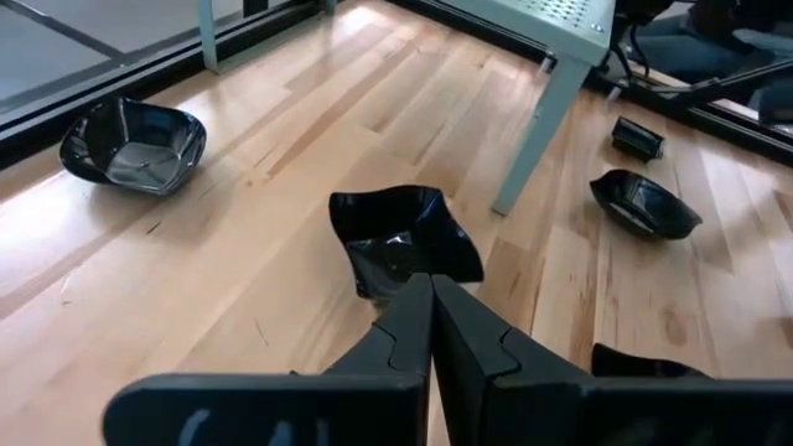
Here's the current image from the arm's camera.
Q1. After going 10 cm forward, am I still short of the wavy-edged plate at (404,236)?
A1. Yes

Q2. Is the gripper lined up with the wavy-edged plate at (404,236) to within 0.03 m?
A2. No

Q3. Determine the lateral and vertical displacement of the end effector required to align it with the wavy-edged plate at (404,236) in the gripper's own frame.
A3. 0.7 cm left / 5.6 cm down

